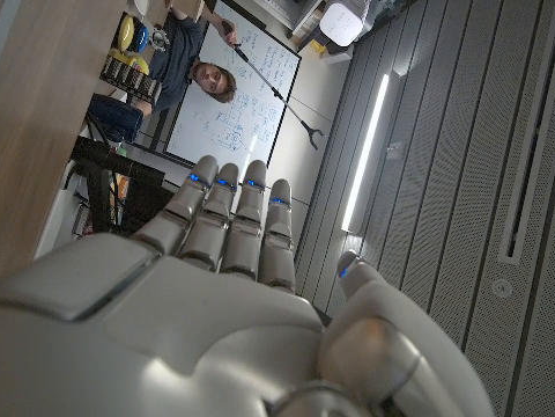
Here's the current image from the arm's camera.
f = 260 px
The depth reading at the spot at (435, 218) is 141 centimetres.
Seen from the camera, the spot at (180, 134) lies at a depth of 188 centimetres.
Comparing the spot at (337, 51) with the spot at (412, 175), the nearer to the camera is the spot at (412, 175).
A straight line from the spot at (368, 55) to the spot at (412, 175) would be 150 centimetres long.
